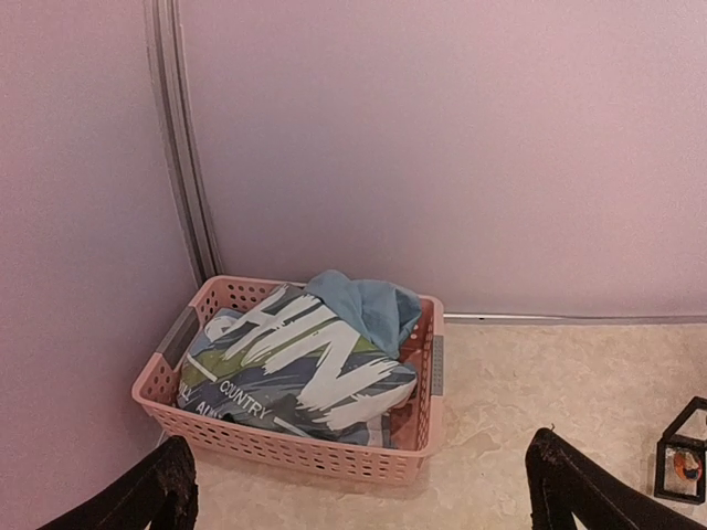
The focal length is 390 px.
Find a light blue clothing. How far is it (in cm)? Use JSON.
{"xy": [381, 309], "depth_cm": 42.6}
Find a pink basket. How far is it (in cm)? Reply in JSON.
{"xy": [303, 455], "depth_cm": 32.0}
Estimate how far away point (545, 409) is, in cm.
40.0
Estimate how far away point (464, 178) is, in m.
0.451
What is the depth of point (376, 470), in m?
0.317
